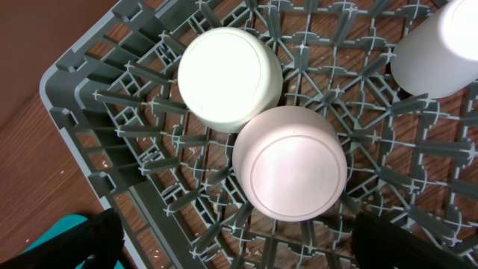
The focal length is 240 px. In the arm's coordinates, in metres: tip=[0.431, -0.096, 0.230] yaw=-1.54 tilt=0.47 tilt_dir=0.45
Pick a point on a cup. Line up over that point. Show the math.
Cup: at (289, 164)
Going straight down, the gripper lands at: (265, 172)
Offset right in the picture ≈ 0.021 m
Offset up in the picture ≈ 0.008 m
Picture right, in the arm's axes = (cos(yaw), sin(yaw)) = (cos(-1.54), sin(-1.54)) = (0.031, -1.000)
Picture up, in the arm's axes = (-sin(yaw), cos(yaw)) = (1.000, 0.031)
Move = offset right × picture right + offset up × picture up = 0.021 × (0.031, -1.000) + 0.008 × (1.000, 0.031) = (0.009, -0.021) m
Goal = tip + move = (0.431, -0.096) + (0.009, -0.021) = (0.440, -0.117) m
Distance to move = √(0.009² + (-0.021)²) = 0.023 m
Already lined up (within 0.02 m)? 0.023 ≥ 0.02, so no
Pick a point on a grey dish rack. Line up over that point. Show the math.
Grey dish rack: at (110, 93)
Going straight down, the gripper lands at: (265, 172)
Offset right in the picture ≈ -0.194 m
Offset up in the picture ≈ 0.082 m
Picture right, in the arm's axes = (cos(yaw), sin(yaw)) = (cos(-1.54), sin(-1.54)) = (0.031, -1.000)
Picture up, in the arm's axes = (-sin(yaw), cos(yaw)) = (1.000, 0.031)
Move = offset right × picture right + offset up × picture up = -0.194 × (0.031, -1.000) + 0.082 × (1.000, 0.031) = (0.076, 0.197) m
Goal = tip + move = (0.431, -0.096) + (0.076, 0.197) = (0.507, 0.101) m
Distance to move = √(0.076² + 0.197²) = 0.211 m
Already lined up (within 0.02 m)? 0.211 ≥ 0.02, so no
